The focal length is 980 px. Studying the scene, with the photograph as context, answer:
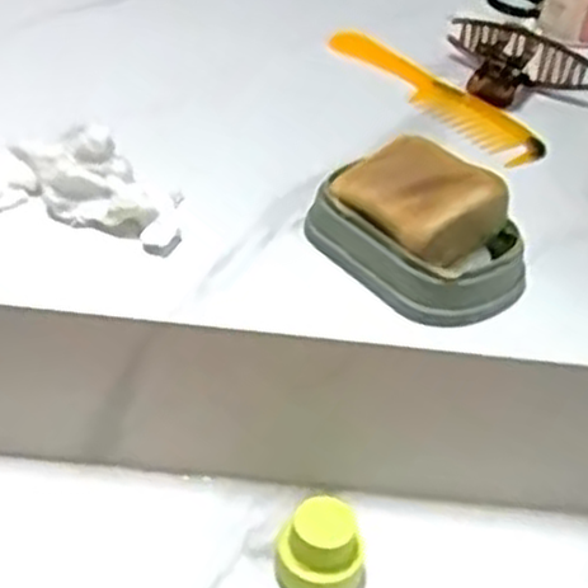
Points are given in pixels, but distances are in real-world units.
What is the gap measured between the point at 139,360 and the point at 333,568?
0.483 feet

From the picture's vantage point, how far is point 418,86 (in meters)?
0.733

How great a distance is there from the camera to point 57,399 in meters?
0.532

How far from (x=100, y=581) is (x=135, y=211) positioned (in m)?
0.201

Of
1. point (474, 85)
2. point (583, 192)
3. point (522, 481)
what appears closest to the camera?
point (522, 481)

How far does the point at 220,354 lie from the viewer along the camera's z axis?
502mm

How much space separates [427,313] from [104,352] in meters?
0.171

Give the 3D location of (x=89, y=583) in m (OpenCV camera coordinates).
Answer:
(-0.110, 0.155, 0.527)

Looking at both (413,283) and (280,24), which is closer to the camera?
(413,283)

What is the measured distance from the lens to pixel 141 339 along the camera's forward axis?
508 millimetres

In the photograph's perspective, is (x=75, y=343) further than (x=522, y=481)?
No

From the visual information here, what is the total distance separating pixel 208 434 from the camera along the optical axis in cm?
52.8

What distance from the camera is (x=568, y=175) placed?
0.688m

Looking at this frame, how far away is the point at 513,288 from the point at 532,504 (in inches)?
5.28

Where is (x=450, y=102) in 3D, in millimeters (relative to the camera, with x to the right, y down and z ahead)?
(115, -141, 720)

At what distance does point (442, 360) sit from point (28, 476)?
256 millimetres

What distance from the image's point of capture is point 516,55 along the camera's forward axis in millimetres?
724

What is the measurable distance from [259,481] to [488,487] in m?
0.134

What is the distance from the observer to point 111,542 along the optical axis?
0.548m

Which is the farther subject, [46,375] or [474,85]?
[474,85]

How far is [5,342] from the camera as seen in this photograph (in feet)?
1.704

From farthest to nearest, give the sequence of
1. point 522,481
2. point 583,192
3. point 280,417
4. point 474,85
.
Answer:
point 474,85
point 583,192
point 522,481
point 280,417

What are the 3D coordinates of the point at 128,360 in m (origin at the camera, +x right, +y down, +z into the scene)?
(-0.086, 0.035, 0.512)
